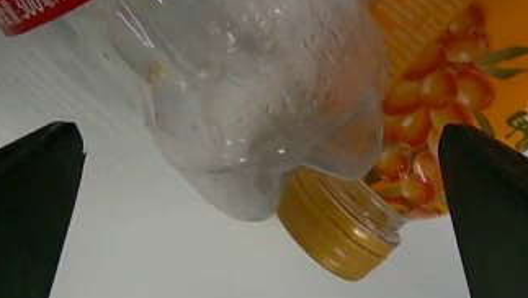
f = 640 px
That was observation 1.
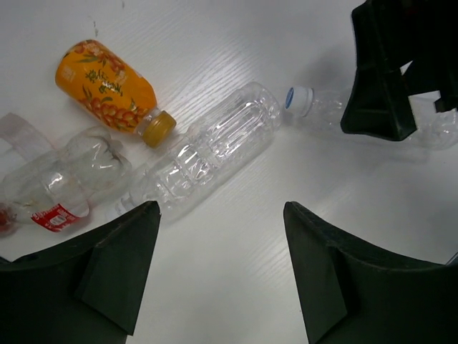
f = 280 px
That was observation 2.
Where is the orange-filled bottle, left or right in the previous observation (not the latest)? right
